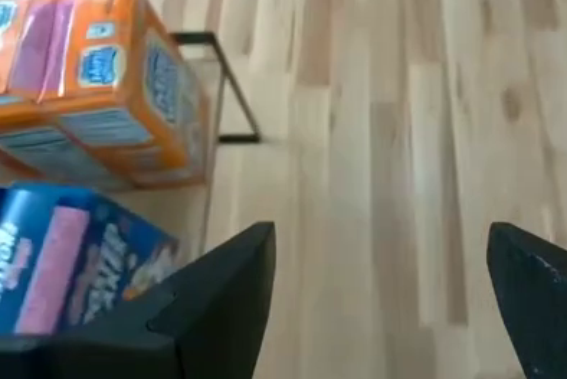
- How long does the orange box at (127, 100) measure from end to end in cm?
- Approx. 12.2 centimetres
